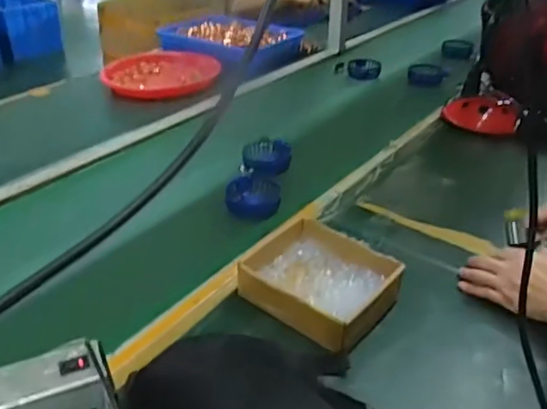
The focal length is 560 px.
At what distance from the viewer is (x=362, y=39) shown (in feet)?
4.593

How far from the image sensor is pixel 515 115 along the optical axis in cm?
98.8

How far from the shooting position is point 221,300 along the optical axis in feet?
2.231

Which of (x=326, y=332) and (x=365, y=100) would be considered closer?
(x=326, y=332)

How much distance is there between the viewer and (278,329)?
0.648 meters

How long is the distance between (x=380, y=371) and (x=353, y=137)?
1.885 feet

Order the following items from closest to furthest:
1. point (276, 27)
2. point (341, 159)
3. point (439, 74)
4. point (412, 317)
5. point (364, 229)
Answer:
point (412, 317)
point (364, 229)
point (341, 159)
point (439, 74)
point (276, 27)

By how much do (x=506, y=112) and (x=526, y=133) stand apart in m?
0.052

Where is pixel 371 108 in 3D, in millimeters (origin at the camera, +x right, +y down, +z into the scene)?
(213, -207, 1203)

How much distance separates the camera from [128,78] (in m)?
1.292

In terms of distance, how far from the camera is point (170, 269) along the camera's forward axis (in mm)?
855

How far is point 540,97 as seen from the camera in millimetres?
962

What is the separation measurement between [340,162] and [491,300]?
0.418 metres

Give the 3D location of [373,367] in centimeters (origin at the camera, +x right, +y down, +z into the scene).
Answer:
(11.2, 18.2, 62.0)

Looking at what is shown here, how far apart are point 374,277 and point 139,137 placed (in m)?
0.562

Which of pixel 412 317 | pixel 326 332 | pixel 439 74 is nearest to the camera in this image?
pixel 326 332

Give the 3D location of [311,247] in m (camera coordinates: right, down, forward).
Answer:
(0.050, 0.056, 0.728)

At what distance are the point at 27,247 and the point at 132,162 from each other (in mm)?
244

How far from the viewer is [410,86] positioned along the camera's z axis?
4.116ft

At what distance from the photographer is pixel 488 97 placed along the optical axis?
1.012 meters

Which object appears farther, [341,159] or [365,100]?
[365,100]

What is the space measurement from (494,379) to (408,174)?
1.270 feet

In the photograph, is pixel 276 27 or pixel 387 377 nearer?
pixel 387 377
